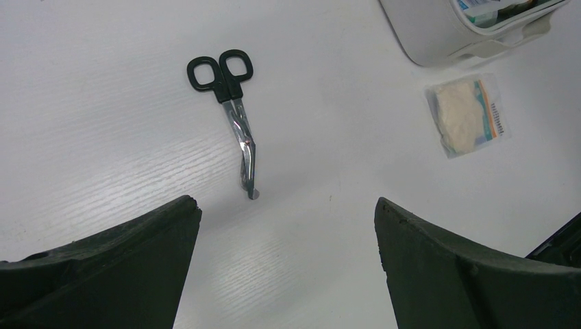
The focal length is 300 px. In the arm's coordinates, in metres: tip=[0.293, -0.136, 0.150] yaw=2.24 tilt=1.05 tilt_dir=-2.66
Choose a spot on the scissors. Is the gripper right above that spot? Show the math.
Scissors: pixel (227, 88)
Spot straight below the gripper: (245, 203)
Error right in the picture ≈ -0.022 m
Error up in the picture ≈ 0.109 m
Picture right, in the arm's axes = (cos(yaw), sin(yaw)) = (cos(2.24), sin(2.24)) = (-0.620, 0.784)
Picture up, in the arm's axes = (-sin(yaw), cos(yaw)) = (-0.784, -0.620)
Move = error right * picture right + error up * picture up = -0.022 * (-0.620, 0.784) + 0.109 * (-0.784, -0.620) = (-0.072, -0.085) m
Goal = tip + move = (0.293, -0.136) + (-0.072, -0.085) = (0.221, -0.221) m
Distance to move = sqrt((-0.072)^2 + (-0.085)^2) = 0.111 m
Lined up (within 0.02 m)? 0.111 >= 0.02, so no
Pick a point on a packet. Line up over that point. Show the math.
Packet: pixel (464, 99)
Spot straight below the gripper: (245, 203)
Error right in the picture ≈ 0.271 m
Error up in the picture ≈ 0.133 m
Picture right, in the arm's axes = (cos(yaw), sin(yaw)) = (cos(2.24), sin(2.24)) = (-0.620, 0.784)
Picture up, in the arm's axes = (-sin(yaw), cos(yaw)) = (-0.784, -0.620)
Move = error right * picture right + error up * picture up = 0.271 * (-0.620, 0.784) + 0.133 * (-0.784, -0.620) = (-0.272, 0.130) m
Goal = tip + move = (0.293, -0.136) + (-0.272, 0.130) = (0.021, -0.006) m
Distance to move = sqrt((-0.272)^2 + 0.130^2) = 0.301 m
Lined up before the move (within 0.02 m)? 0.301 >= 0.02, so no
